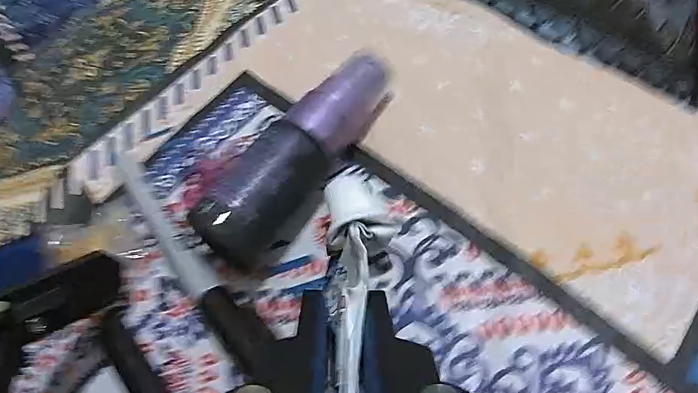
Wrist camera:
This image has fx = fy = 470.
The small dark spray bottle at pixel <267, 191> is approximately 1.0 inches in width.
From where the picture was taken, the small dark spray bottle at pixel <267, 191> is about 5.2 inches away.
